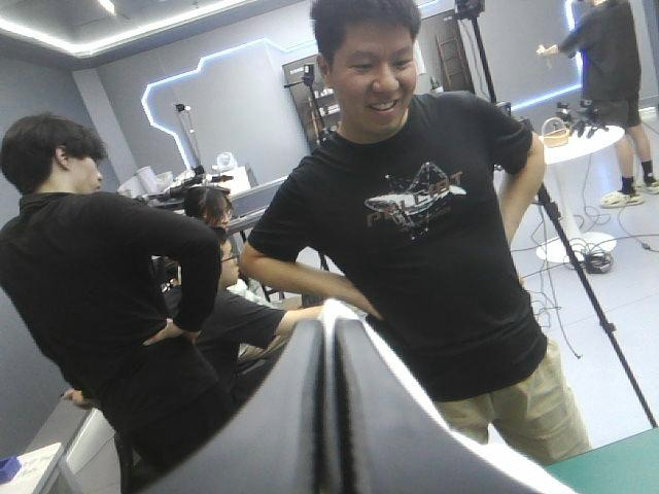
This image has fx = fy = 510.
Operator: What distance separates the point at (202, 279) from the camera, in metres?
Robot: Estimated at 1.066 metres.
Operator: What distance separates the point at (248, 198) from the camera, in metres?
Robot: Estimated at 2.837 metres.
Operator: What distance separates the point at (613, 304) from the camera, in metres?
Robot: Estimated at 2.593 metres.
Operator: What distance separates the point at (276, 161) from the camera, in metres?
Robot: Estimated at 4.676 metres.
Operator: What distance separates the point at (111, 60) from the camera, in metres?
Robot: Estimated at 4.566 metres.
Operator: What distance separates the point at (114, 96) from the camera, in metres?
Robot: Estimated at 4.655 metres.
